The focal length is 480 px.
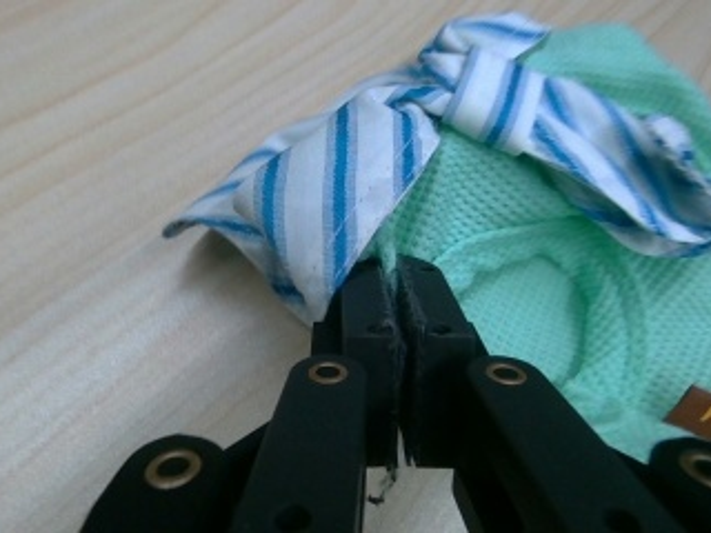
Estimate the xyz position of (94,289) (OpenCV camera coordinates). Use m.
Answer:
(-0.067, 0.006, 0.121)

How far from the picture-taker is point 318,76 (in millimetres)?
164

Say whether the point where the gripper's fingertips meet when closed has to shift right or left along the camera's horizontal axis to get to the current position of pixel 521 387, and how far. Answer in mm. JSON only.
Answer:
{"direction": "right", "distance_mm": 17}

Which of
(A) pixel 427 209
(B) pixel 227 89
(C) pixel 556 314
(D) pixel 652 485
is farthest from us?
(B) pixel 227 89

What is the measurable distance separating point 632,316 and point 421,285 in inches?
2.80

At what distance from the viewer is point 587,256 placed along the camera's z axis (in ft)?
0.438

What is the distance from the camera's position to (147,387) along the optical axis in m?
0.115

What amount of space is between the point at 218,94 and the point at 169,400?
96mm

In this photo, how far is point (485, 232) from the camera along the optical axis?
11.9cm

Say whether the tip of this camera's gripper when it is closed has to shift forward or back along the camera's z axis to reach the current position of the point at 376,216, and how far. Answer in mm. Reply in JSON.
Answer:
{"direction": "back", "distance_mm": 27}

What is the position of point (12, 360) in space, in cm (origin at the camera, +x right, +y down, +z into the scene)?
(-8.1, 2.2, 11.1)

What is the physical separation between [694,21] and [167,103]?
22.8cm

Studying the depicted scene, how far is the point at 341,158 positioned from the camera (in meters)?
0.090

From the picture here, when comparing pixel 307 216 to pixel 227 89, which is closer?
pixel 307 216

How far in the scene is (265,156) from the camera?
12.0 centimetres

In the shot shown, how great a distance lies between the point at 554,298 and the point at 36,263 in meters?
0.137

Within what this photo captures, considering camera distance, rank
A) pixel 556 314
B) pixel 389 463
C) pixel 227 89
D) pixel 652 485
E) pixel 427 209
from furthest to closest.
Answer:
pixel 227 89
pixel 556 314
pixel 427 209
pixel 389 463
pixel 652 485

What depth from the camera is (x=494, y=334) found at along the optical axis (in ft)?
0.398

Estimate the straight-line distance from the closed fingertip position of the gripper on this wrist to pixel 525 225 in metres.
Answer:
0.041

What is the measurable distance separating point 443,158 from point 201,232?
0.226ft

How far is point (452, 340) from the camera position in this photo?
7.7 centimetres

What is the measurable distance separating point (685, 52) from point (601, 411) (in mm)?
174

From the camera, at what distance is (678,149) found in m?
0.110

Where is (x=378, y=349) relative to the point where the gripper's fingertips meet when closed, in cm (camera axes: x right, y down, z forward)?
(-0.3, 0.6, -3.6)

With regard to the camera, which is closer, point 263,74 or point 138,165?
point 138,165

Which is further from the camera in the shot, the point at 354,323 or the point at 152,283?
the point at 152,283

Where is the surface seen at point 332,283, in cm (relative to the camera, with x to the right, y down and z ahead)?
(-0.4, 0.3, 8.8)
